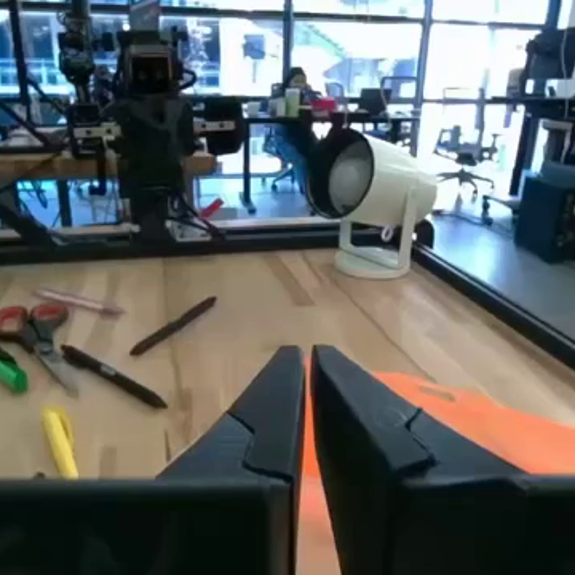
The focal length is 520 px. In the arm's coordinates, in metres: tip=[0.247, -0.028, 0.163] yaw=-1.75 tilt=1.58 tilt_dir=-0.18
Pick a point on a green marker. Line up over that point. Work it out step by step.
Green marker: pixel (2, 369)
Going straight down, the gripper lands: below the image
Error right in the image ~ -0.230 m
Error up in the image ~ 0.277 m
Image right, in the arm's axes = (cos(yaw), sin(yaw)) = (cos(-1.75), sin(-1.75)) = (-0.178, -0.984)
Image up, in the arm's axes = (-sin(yaw), cos(yaw)) = (0.984, -0.178)
Move = error right * image right + error up * image up = -0.230 * (-0.178, -0.984) + 0.277 * (0.984, -0.178) = (0.314, 0.177) m
Goal = tip + move = (0.247, -0.028) + (0.314, 0.177) = (0.561, 0.149) m
Distance to move = sqrt(0.314**2 + 0.177**2) = 0.360 m
Lined up already (within 0.02 m)? 0.360 >= 0.02, so no
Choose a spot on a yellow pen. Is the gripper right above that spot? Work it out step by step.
Yellow pen: pixel (55, 417)
Going straight down, the gripper lands: below the image
Error right in the image ~ -0.164 m
Error up in the image ~ 0.216 m
Image right, in the arm's axes = (cos(yaw), sin(yaw)) = (cos(-1.75), sin(-1.75)) = (-0.178, -0.984)
Image up, in the arm's axes = (-sin(yaw), cos(yaw)) = (0.984, -0.178)
Move = error right * image right + error up * image up = -0.164 * (-0.178, -0.984) + 0.216 * (0.984, -0.178) = (0.242, 0.123) m
Goal = tip + move = (0.247, -0.028) + (0.242, 0.123) = (0.489, 0.095) m
Distance to move = sqrt(0.242**2 + 0.123**2) = 0.271 m
Lined up (within 0.02 m)? 0.271 >= 0.02, so no
